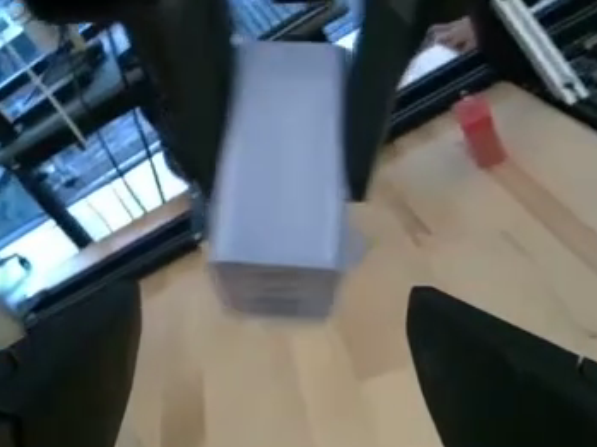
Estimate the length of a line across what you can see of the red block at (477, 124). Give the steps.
Real size ≈ 7.0 cm
Edges: (467, 98), (494, 165)
Apparent size = √((494 − 467)² + (165 − 98)²) = 72 px
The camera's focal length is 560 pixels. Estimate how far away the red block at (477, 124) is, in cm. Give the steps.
Distance from the camera = focal length × real size ÷ apparent size = 560 × 7.0 ÷ 72 = 54.4 cm
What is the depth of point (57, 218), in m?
2.48
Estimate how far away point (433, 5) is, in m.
0.13
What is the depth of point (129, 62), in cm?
107.4
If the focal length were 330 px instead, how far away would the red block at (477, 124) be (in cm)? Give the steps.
Distance from the camera = focal length × real size ÷ apparent size = 330 × 7.0 ÷ 72 = 32.1 cm
